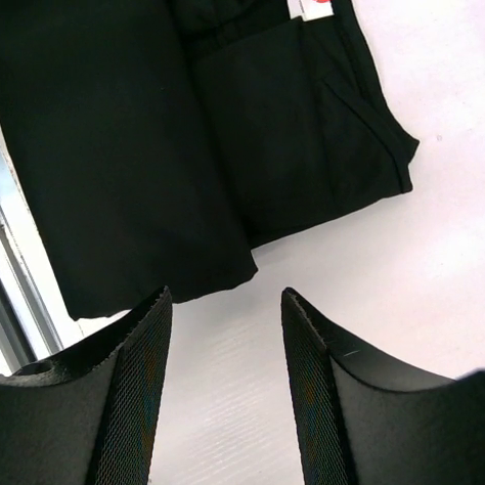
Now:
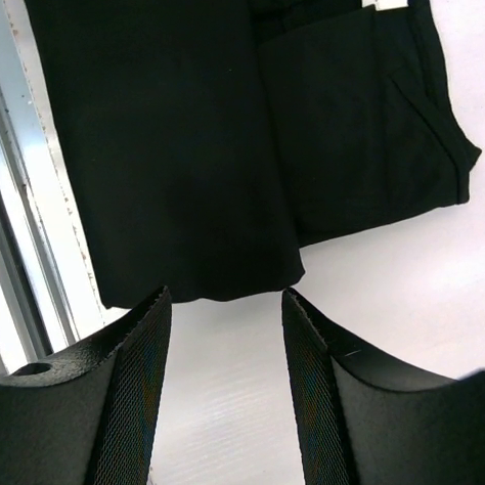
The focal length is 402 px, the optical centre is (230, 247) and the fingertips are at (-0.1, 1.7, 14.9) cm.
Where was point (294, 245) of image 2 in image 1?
[244, 246]
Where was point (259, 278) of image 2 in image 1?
[213, 279]
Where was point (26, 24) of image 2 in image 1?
out of view
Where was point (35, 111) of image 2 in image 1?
[2, 156]
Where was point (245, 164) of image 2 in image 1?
[188, 177]
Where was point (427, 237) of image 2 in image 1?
[376, 228]
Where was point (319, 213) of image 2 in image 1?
[267, 214]
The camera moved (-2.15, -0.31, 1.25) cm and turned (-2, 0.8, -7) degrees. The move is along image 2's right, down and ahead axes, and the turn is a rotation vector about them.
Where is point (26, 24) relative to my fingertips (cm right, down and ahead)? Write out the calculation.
Match in image 1: out of view, so can't triangulate
Depth by eye ≈ 19.3 cm
Right of the camera ≈ -10.0 cm
Down from the camera ≈ -10.9 cm
Offset = (right, down, depth) - fingertips = (-10.0, -10.9, 19.3) - (-0.1, 1.7, 14.9) = (-9.9, -12.6, 4.4) cm
If I closed now, would that point be between the fingertips? no
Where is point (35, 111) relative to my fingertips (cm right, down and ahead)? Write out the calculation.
Match in image 1: (2, 156)
Lens distortion: small
With the camera's turn undone = (2, 156) rotated by (2, -0.8, 7) degrees = (6, 112)
Parallax in x = 6 - 35 = -29 px
Pixels from centre = 6 - 230 = -224 px
Depth = (focal length × move right - pixels from centre × move ahead) / parallax = (402 × (-2.15) - (-224) × 1.25) / (-29) = (-864.3 - (-280)) / (-29) = -584.3 / (-29) = 20.1 cm
Right of the camera ≈ -9.9 cm
Down from the camera ≈ -6.9 cm
Offset = (right, down, depth) - fingertips = (-9.9, -6.9, 20.1) - (-0.1, 1.7, 14.9) = (-9.8, -8.6, 5.2) cm
If I closed now, would that point be between the fingertips? no
